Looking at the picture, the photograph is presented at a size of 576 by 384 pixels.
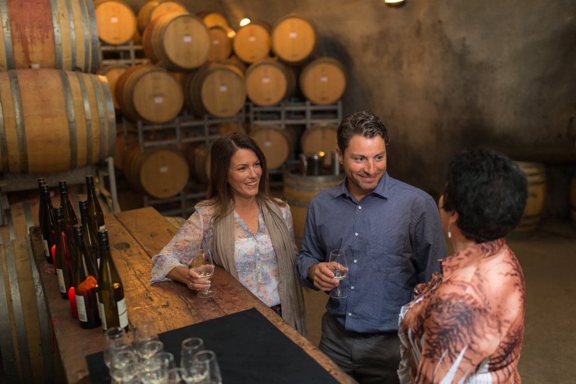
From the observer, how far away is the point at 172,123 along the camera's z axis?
691cm

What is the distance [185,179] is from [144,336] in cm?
547

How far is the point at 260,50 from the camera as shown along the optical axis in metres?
7.96

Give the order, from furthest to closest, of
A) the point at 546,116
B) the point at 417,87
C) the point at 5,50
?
the point at 417,87 → the point at 546,116 → the point at 5,50

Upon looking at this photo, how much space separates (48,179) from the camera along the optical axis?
400 cm

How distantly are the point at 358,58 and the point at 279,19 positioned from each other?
158 centimetres

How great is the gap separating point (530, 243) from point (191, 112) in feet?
15.8

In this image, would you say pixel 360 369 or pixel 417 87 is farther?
pixel 417 87

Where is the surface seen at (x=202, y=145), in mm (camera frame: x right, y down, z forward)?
(-1251, -677, 7219)

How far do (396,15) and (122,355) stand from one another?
701 centimetres

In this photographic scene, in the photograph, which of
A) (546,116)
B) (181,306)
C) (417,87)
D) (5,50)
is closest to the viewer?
(181,306)

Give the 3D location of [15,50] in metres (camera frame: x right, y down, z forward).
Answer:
(-2.04, -1.06, 3.68)

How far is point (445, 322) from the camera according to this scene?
4.50ft

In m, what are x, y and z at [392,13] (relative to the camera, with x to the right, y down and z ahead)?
(1.57, -2.69, 7.41)

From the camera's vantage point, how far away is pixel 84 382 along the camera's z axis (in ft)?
5.30

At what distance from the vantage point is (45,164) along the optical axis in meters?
3.76

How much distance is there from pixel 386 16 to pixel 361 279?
6241 millimetres

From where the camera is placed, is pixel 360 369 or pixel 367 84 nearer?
pixel 360 369

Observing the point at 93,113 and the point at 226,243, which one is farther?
the point at 93,113

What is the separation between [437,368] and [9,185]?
11.8ft

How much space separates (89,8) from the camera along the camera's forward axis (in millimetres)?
4016

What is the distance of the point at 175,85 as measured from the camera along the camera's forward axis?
6449mm

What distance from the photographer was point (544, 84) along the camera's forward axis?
5895mm
